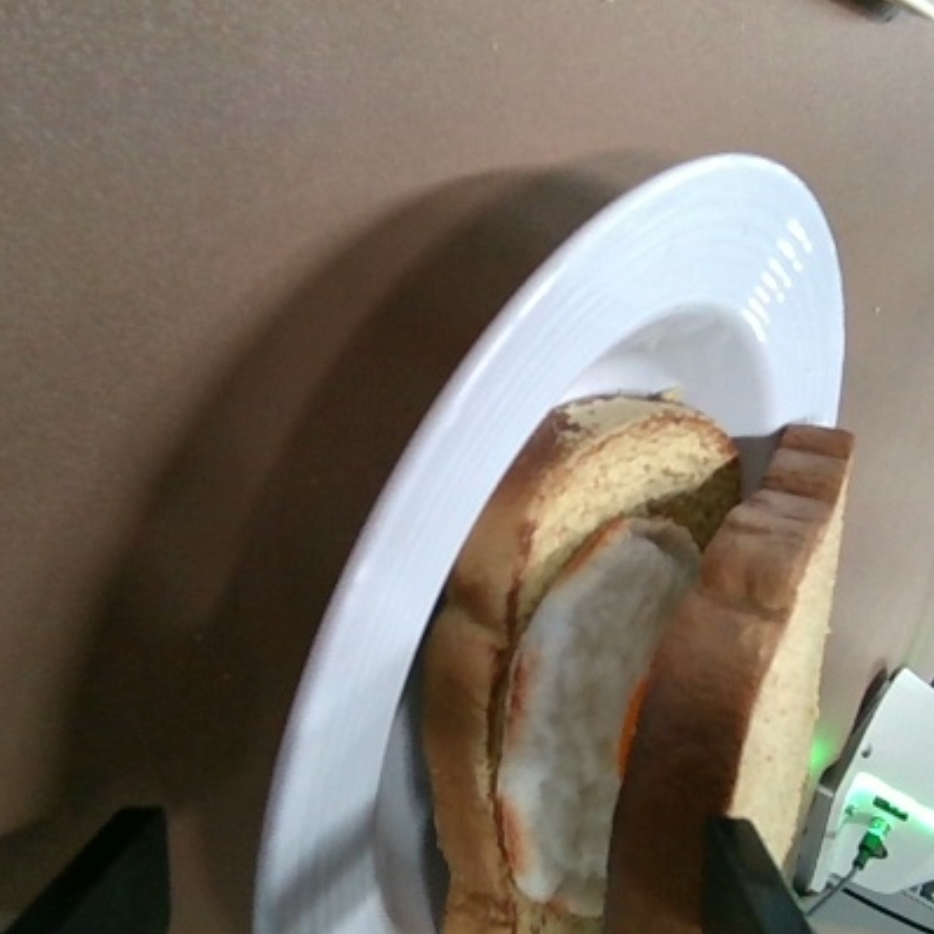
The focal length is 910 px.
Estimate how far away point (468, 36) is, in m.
0.150
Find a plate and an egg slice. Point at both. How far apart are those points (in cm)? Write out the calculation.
Plate: at (700, 289), depth: about 18.1 cm
Egg slice: at (590, 639), depth: about 18.5 cm
Difference in the image plane: about 7.3 cm
Depth difference = 18.5 - 18.1 = 0.4 cm
Distance = sqrt(difference in the image plane^2 + depth difference^2) = sqrt(7.3^2 + 0.4^2) = 7.3 cm
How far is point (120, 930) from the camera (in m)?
0.131
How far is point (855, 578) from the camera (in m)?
0.556
